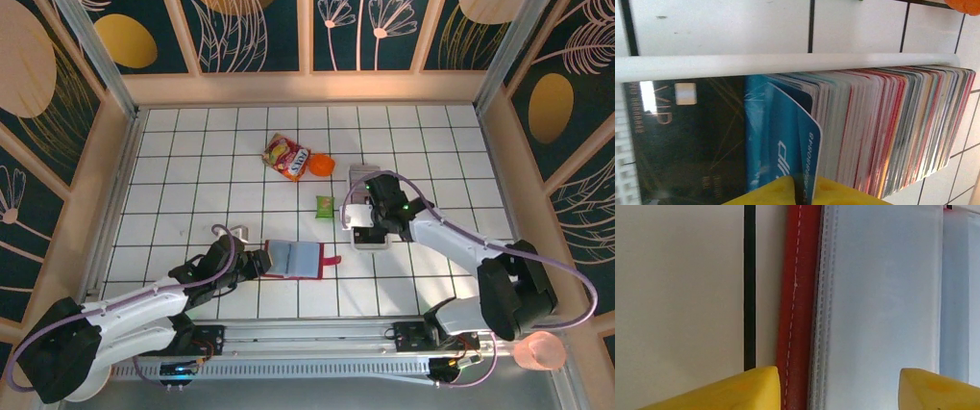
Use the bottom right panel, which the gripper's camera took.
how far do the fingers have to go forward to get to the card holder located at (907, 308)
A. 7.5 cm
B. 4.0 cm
B

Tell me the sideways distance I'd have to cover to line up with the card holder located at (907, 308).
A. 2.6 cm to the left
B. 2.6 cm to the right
B

